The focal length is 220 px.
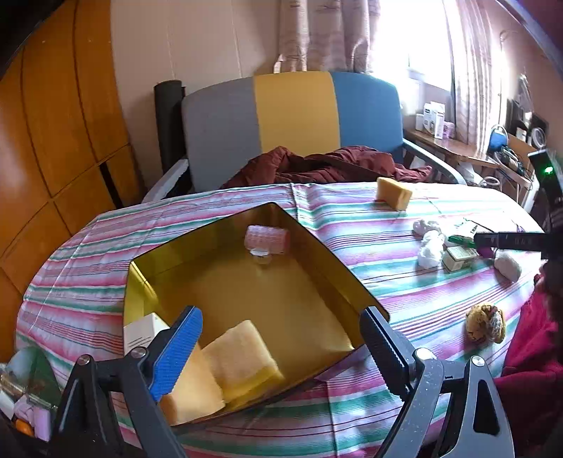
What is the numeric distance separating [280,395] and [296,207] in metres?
0.361

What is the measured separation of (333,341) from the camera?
0.231 metres

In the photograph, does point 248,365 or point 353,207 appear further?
point 353,207

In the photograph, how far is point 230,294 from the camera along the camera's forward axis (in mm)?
300

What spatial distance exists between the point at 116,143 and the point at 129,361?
56.11 inches

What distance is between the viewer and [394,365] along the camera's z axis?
6.9 cm

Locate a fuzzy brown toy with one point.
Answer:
[486, 322]

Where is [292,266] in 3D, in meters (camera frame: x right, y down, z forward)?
(0.018, 0.030, 0.326)

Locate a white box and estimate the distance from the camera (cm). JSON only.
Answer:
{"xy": [141, 331], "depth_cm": 19.5}

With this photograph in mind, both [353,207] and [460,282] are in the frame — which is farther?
[353,207]

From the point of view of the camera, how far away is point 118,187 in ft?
3.096

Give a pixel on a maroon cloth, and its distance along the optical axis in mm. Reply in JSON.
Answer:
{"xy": [331, 166], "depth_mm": 622}

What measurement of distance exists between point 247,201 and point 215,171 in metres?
0.623

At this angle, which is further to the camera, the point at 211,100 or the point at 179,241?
the point at 211,100

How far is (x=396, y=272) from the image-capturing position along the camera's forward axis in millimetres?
293

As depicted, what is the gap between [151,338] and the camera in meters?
0.187

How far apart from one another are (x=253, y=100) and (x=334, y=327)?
39.34 inches

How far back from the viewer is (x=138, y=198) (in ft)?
3.841

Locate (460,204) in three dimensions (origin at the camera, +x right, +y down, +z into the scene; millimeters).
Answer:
(499, -118, 438)

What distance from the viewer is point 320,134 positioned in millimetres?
913

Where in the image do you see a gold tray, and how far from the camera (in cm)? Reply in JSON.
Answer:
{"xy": [338, 268], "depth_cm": 25.8}

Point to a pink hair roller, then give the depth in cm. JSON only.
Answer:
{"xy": [267, 238], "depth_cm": 33.1}
